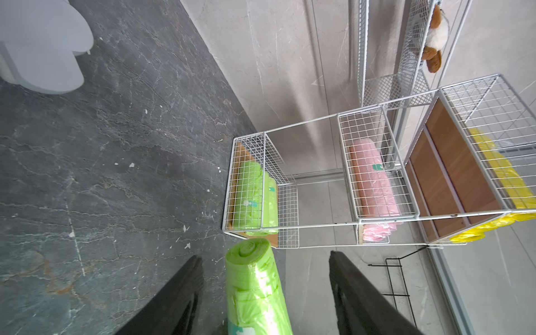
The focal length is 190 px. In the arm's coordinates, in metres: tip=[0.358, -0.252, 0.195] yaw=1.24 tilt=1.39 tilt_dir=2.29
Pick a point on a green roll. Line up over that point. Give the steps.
Green roll: at (248, 203)
Spot straight below the gripper: (57, 273)
Offset right in the picture ≈ 0.219 m
Offset up in the picture ≈ 0.120 m
Picture right, in the arm's axes = (cos(yaw), sin(yaw)) = (cos(1.24), sin(1.24)) = (0.325, 0.946)
Picture up, in the arm's axes = (-sin(yaw), cos(yaw)) = (-0.946, 0.325)
Move = offset right * picture right + offset up * picture up = 0.219 * (0.325, 0.946) + 0.120 * (-0.946, 0.325) = (-0.042, 0.246) m
New position = tip + move = (0.358, -0.252) + (-0.042, 0.246) = (0.316, -0.006) m
Distance to move = sqrt((-0.042)^2 + 0.246^2) = 0.250 m
Lined up before the move (within 0.02 m)? 0.250 >= 0.02, so no
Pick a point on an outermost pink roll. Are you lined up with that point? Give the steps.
Outermost pink roll: at (378, 201)
Spot straight below the gripper: (57, 273)
Offset right in the picture ≈ 0.215 m
Offset up in the picture ≈ 0.092 m
Picture right, in the arm's axes = (cos(yaw), sin(yaw)) = (cos(1.24), sin(1.24)) = (0.325, 0.946)
Picture up, in the arm's axes = (-sin(yaw), cos(yaw)) = (-0.946, 0.325)
Move = offset right * picture right + offset up * picture up = 0.215 * (0.325, 0.946) + 0.092 * (-0.946, 0.325) = (-0.017, 0.233) m
New position = tip + move = (0.358, -0.252) + (-0.017, 0.233) = (0.341, -0.019) m
Distance to move = sqrt((-0.017)^2 + 0.233^2) = 0.234 m
Lined up (within 0.02 m)? 0.234 >= 0.02, so no
